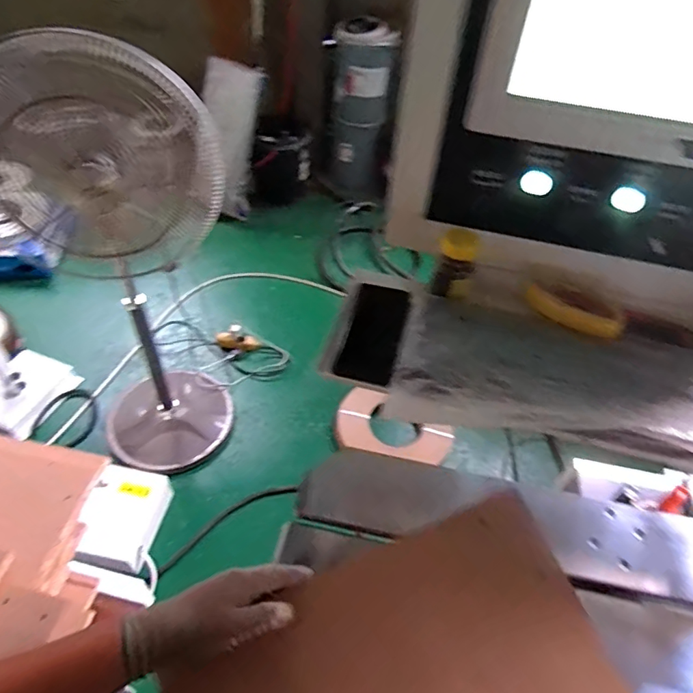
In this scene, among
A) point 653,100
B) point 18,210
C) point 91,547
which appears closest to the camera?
point 653,100

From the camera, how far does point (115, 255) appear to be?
1.03 m

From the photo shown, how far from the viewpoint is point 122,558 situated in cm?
133.2

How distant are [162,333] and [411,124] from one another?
1524 millimetres

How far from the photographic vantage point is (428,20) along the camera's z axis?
550 mm

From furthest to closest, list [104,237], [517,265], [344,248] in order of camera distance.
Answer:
[344,248] → [104,237] → [517,265]

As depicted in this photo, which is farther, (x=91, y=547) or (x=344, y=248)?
(x=344, y=248)

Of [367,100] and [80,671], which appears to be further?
[367,100]

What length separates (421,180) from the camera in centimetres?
67.8

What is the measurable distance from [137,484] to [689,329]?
1369 mm

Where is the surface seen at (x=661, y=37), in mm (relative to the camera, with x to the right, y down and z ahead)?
(334, -327, 531)

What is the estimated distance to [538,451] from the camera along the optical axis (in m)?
1.75

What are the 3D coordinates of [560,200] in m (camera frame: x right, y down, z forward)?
(0.274, -0.187, 0.643)

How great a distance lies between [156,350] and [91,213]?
36.48 inches

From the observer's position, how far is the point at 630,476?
1061 millimetres

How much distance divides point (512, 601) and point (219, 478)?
3.803 feet

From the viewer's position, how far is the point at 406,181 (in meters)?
0.68

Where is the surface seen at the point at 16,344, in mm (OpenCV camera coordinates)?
(-1110, -8, 1682)

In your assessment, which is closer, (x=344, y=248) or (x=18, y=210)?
(x=18, y=210)

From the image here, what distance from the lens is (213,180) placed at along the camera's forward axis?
1.02 meters

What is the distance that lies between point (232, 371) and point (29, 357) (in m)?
0.65

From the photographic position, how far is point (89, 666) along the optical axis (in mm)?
422

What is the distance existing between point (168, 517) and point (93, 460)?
0.67m
